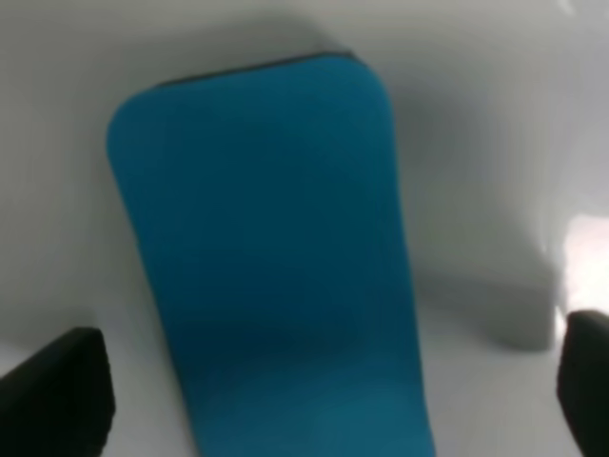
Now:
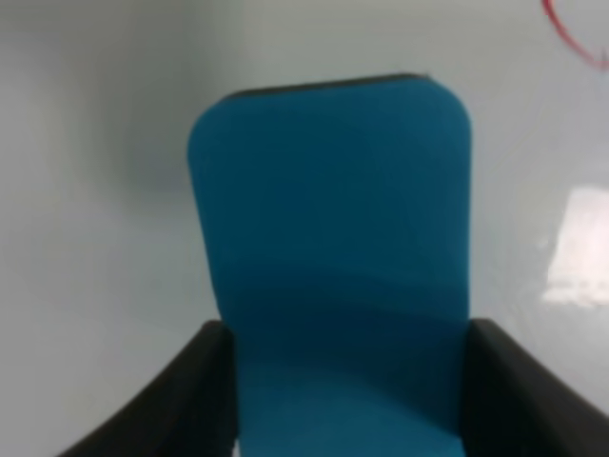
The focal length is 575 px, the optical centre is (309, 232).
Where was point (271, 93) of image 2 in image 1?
moved
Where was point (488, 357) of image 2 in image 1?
on the gripper
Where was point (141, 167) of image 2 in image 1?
out of view
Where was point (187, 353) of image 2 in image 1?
on the gripper
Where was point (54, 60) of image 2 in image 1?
out of view
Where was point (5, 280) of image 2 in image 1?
out of view
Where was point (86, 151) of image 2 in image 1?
out of view
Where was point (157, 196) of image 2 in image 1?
out of view
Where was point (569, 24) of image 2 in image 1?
out of view
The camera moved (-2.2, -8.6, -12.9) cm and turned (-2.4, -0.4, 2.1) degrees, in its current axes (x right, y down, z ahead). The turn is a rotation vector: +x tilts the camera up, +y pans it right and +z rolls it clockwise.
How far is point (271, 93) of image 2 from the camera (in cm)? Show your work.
Same point in image 1: it moved, so can't triangulate
Estimated depth ≈ 10.8 cm
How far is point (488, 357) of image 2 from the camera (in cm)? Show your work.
Same point in image 1: it moves with the camera, so can't triangulate
Estimated depth ≈ 10.2 cm
